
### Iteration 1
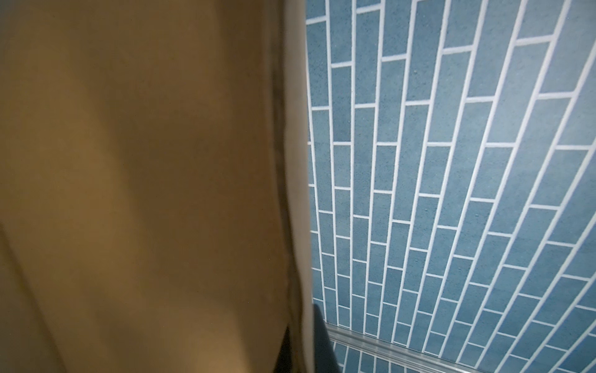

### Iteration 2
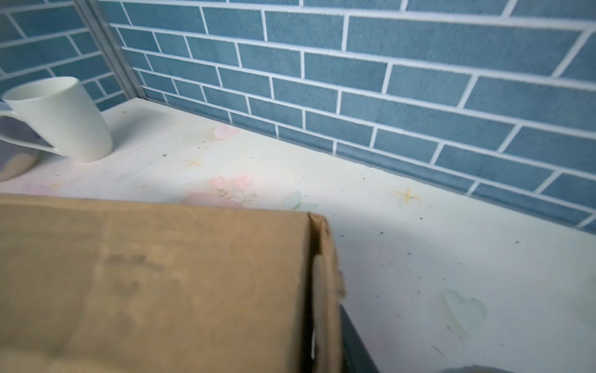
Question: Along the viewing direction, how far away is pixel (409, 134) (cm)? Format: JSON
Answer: {"result_cm": 30.6}

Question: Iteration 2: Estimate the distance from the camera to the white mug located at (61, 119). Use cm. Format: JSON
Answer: {"result_cm": 29.6}

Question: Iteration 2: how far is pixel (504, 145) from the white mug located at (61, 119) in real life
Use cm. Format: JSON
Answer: {"result_cm": 59.2}

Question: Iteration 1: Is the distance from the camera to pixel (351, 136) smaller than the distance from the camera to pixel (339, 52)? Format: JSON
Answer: {"result": false}

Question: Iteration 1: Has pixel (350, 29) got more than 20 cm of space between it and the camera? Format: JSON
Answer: {"result": true}

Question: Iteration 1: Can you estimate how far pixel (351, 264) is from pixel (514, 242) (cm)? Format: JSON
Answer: {"result_cm": 32.1}

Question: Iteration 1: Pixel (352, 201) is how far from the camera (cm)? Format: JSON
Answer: {"result_cm": 46.4}

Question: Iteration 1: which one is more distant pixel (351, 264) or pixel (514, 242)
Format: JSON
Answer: {"result": "pixel (351, 264)"}

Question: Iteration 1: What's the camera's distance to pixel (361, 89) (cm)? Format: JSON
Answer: {"result_cm": 36.3}

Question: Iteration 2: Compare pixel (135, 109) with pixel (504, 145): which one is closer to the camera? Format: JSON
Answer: {"result": "pixel (504, 145)"}

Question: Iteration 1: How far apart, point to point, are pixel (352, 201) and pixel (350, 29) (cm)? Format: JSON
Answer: {"result_cm": 29.2}

